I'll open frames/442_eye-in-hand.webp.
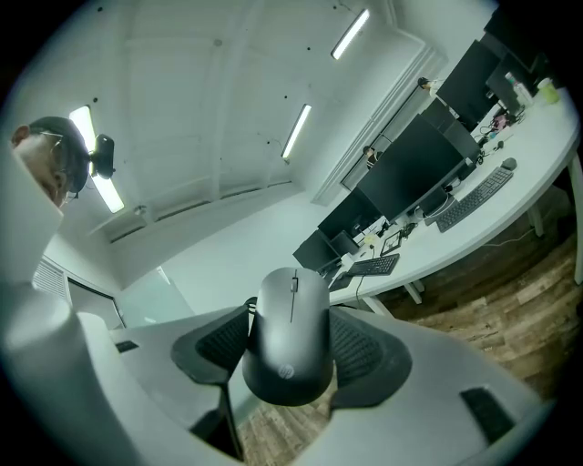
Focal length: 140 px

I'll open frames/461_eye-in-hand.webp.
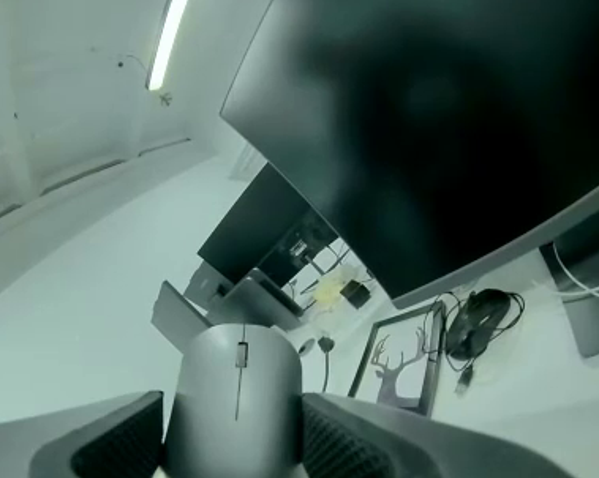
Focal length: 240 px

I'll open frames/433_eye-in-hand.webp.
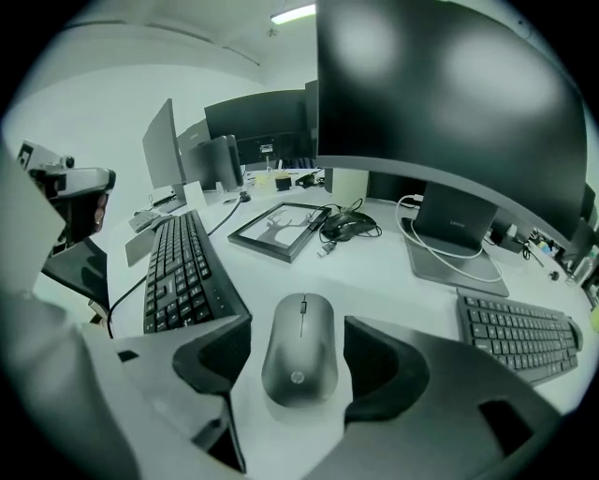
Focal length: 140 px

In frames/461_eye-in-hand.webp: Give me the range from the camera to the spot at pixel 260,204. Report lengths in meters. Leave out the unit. 0.87
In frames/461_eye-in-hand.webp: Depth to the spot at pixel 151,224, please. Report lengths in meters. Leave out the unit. 2.29
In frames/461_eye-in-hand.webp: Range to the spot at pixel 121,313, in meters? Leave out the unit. 1.58
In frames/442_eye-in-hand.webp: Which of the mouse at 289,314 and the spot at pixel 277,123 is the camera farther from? spot at pixel 277,123
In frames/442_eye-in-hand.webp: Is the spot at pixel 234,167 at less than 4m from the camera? yes
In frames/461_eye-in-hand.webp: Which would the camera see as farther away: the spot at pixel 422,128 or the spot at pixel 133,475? spot at pixel 422,128
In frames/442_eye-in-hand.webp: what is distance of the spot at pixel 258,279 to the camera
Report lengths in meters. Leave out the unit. 2.21
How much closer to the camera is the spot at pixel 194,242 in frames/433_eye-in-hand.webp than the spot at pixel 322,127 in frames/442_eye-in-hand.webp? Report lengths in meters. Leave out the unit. 2.82
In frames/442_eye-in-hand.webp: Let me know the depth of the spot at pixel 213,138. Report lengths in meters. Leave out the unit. 1.83
